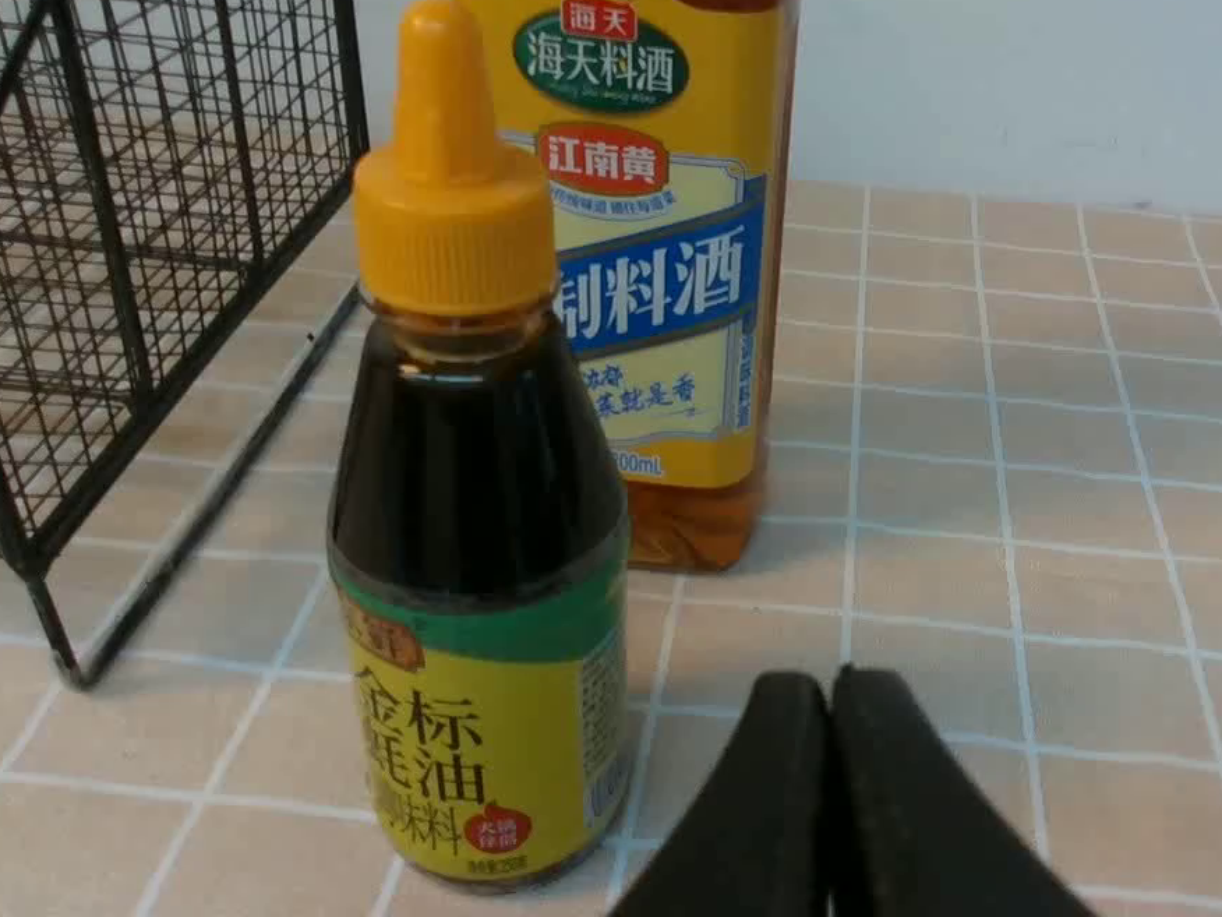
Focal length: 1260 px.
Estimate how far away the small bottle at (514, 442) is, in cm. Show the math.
Real span ~ 4.6 cm
Edges: (343, 446), (608, 441)
Span in the image = sqrt((608 - 343)**2 + (446 - 441)**2) = 265 px
Distance = focal length * real span / span in the image = 1260 * 4.6 / 265 = 21.9 cm
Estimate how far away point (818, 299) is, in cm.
50.7
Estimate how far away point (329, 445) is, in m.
0.407
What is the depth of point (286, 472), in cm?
39.5
